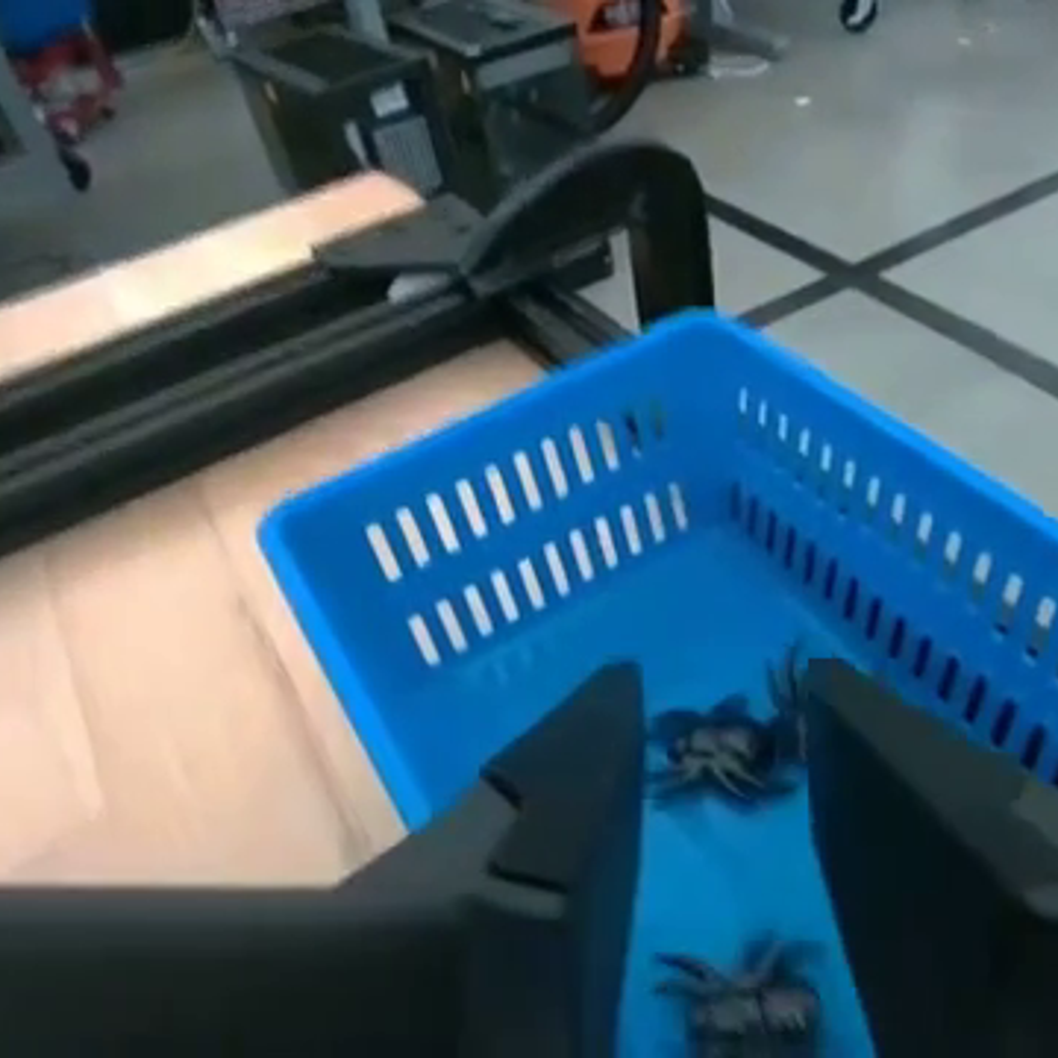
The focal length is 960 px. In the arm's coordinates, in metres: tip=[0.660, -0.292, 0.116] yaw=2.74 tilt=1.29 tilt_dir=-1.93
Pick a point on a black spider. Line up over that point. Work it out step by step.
Black spider: pixel (753, 1009)
Spot straight below the gripper: (770, 1032)
Gap right in the image ≈ -0.002 m
Gap up in the image ≈ 0.005 m
Image right, in the arm's axes = (cos(yaw), sin(yaw)) = (cos(2.74), sin(2.74)) = (-0.920, 0.391)
Image up, in the arm's axes = (-sin(yaw), cos(yaw)) = (-0.391, -0.920)
Move = gap right × image right + gap up × image up = -0.002 × (-0.920, 0.391) + 0.005 × (-0.391, -0.920) = (0.000, -0.005) m
New position = tip + move = (0.660, -0.292) + (0.000, -0.005) = (0.660, -0.297) m
Length of the move = √(0.000² + (-0.005)²) = 0.005 m
Lined up to begin with (within 0.02 m)? 0.005 < 0.02, so yes
